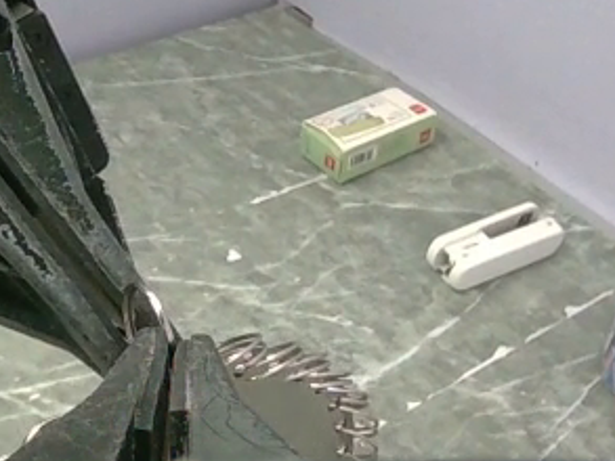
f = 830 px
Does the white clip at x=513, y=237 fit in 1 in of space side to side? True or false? false
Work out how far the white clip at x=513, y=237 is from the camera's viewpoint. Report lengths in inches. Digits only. 24.3
